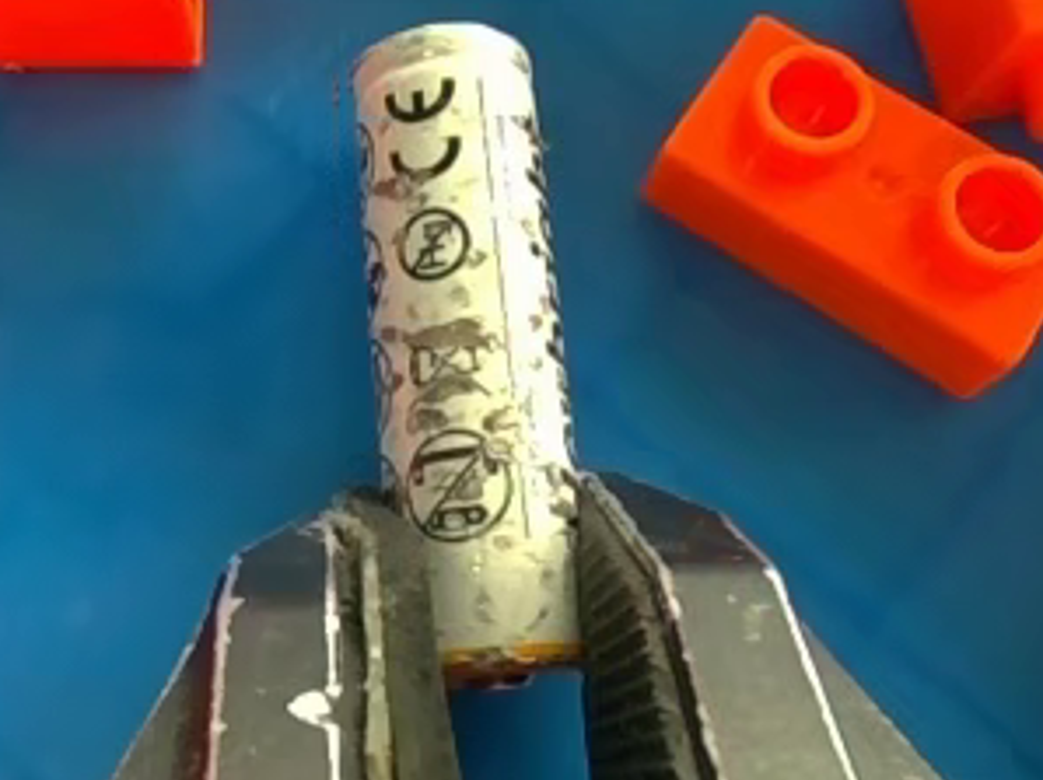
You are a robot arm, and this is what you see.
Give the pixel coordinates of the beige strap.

I don't see the beige strap anywhere in the frame.

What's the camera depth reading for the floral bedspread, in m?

There isn't a floral bedspread in this view.

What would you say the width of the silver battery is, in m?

Around 0.013 metres, I'd say.

